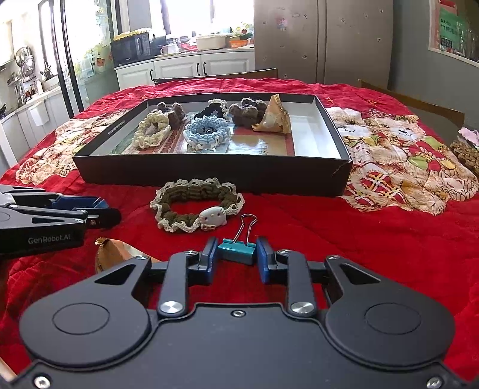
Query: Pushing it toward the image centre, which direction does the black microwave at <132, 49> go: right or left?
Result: Right
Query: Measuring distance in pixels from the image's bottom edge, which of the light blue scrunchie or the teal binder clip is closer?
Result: The teal binder clip
